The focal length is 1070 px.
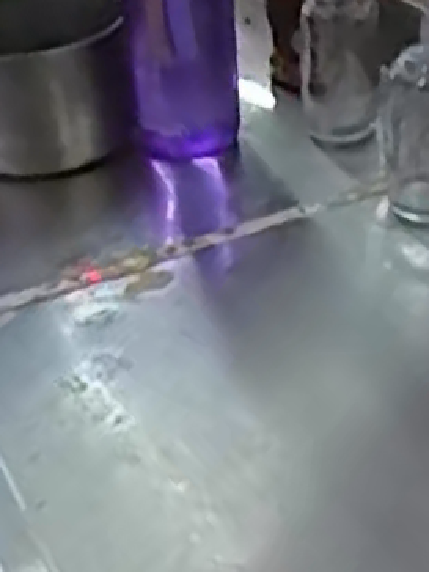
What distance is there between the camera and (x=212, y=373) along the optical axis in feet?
1.724

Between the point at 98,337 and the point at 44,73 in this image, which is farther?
the point at 44,73

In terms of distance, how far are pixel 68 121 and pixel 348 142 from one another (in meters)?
0.190

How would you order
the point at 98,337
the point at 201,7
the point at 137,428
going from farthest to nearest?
the point at 201,7
the point at 98,337
the point at 137,428

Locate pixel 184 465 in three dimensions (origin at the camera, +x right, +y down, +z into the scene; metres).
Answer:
(-0.013, 0.081, 0.483)

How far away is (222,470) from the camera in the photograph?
46.9 centimetres

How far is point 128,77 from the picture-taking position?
0.714 meters

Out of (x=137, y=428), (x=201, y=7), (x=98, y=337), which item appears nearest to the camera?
(x=137, y=428)

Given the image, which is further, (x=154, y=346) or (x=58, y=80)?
(x=58, y=80)

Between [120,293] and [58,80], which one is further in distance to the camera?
[58,80]

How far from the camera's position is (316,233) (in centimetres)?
68.6

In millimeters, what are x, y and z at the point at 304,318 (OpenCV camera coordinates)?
(60, 22, 716)

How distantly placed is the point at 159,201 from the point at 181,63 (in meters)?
0.097

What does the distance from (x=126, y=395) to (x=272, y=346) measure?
0.209 m

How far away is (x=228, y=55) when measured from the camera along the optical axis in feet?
2.373

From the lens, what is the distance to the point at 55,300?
1.980ft

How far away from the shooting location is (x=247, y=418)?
49.7 cm

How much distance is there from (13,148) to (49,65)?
0.060 m

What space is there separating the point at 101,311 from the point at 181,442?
129mm

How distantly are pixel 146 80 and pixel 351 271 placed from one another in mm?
184

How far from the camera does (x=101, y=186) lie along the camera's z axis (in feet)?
2.458

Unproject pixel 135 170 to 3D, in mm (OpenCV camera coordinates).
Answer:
(-54, -79, 747)

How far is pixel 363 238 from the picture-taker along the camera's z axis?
691mm
